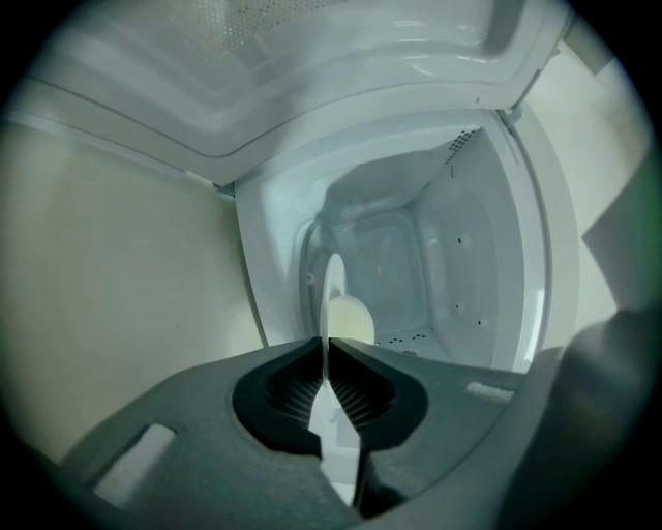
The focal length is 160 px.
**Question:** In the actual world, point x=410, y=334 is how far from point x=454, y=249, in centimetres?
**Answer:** 21.7 centimetres

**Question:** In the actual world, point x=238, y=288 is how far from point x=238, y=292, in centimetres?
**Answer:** 0.4 centimetres

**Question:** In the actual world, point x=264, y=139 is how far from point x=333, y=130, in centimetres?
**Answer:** 4.4 centimetres

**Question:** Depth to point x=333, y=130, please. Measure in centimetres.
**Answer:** 8.2 centimetres

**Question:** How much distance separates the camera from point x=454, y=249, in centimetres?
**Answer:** 20.1 centimetres

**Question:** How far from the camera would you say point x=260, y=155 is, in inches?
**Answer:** 3.5 inches

